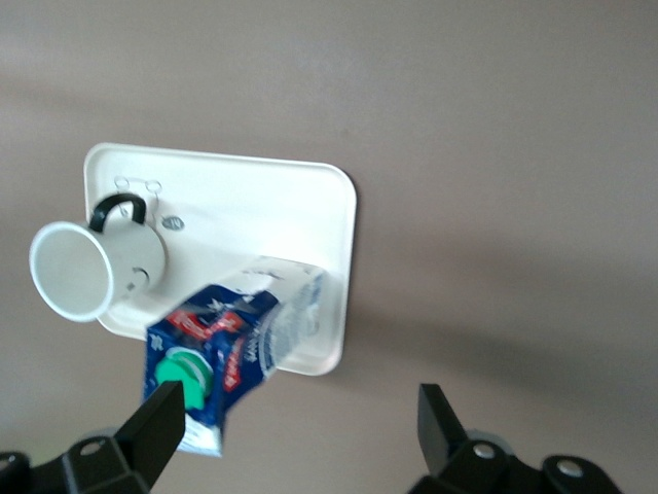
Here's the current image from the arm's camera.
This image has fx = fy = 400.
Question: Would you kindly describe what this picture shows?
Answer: A white mug with a black handle and a crumpled blue and white carton with a green cap lie on a white tray on a plain greyish surface, with dark gripper fingers at the bottom edge.

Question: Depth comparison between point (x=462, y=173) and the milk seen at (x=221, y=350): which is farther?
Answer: point (x=462, y=173)

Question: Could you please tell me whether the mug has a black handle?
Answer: Yes, it does.

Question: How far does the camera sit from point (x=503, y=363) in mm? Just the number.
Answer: 379

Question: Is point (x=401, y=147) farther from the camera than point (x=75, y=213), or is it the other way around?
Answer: point (x=75, y=213)

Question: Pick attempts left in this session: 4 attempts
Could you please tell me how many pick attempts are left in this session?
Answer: 4 attempts

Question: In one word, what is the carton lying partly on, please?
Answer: Tray

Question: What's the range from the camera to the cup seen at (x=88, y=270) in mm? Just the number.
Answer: 427

